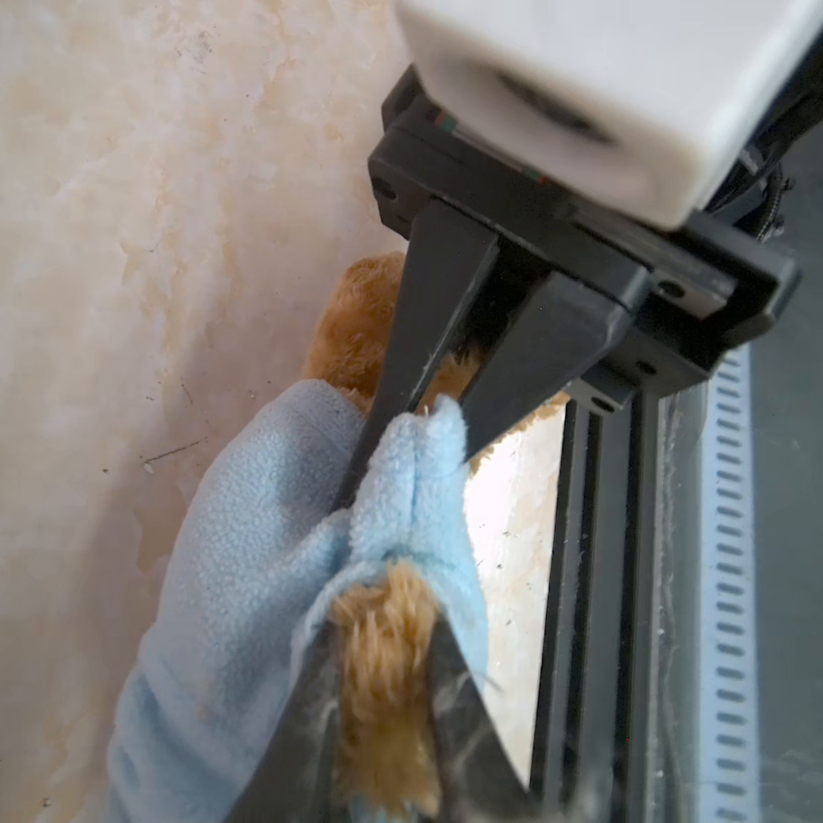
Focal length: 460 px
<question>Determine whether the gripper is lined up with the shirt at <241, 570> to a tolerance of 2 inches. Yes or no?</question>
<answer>Yes</answer>
